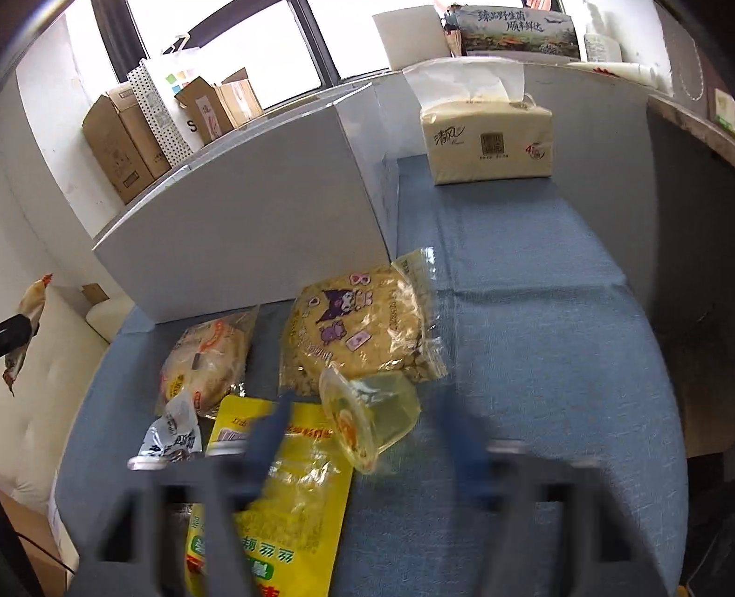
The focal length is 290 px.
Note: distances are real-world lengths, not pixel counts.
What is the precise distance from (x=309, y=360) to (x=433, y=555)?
11.4cm

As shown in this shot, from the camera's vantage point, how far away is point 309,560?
0.079 meters

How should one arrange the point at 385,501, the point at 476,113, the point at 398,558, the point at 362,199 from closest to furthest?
the point at 398,558
the point at 385,501
the point at 362,199
the point at 476,113

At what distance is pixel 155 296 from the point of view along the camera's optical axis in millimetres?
231

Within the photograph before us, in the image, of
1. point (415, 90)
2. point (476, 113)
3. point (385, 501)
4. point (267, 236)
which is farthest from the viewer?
point (415, 90)

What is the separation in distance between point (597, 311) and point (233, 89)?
3.222 ft

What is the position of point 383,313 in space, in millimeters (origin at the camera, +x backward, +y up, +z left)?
(-153, -8, -8)

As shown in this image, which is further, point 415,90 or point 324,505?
point 415,90

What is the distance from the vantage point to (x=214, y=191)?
0.148m

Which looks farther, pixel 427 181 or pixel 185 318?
pixel 427 181

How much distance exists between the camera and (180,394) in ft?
0.507

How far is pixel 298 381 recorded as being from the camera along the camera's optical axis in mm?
146

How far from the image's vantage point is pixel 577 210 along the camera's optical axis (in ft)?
0.647

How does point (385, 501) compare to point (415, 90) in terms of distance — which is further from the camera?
point (415, 90)

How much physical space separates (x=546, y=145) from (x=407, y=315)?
23.8cm

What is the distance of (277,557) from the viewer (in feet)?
0.264

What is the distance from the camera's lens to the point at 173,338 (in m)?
0.235

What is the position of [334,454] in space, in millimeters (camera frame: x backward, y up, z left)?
(-116, -71, 15)

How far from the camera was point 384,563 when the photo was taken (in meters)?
0.079

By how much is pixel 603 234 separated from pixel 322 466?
0.832ft

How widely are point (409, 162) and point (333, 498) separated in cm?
37.7

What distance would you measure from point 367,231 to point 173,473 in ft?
0.493

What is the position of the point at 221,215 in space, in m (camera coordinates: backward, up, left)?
(-0.161, 0.055, 0.093)
